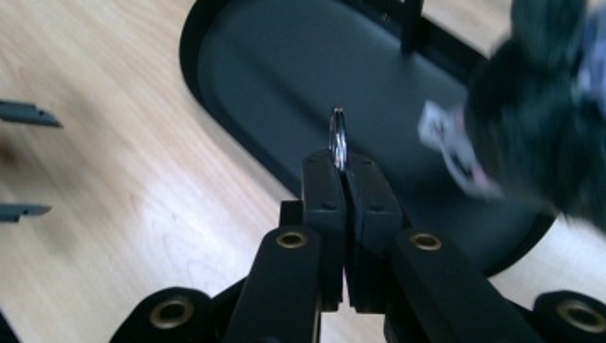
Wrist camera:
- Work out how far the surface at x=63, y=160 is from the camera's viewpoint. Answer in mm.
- 321mm.
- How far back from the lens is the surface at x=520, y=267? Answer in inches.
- 9.2in.
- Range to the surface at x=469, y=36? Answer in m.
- 0.277m.
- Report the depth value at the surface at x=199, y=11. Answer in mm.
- 299mm.
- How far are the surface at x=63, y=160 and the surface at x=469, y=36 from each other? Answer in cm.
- 35.0cm.
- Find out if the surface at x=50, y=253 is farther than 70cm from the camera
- No.
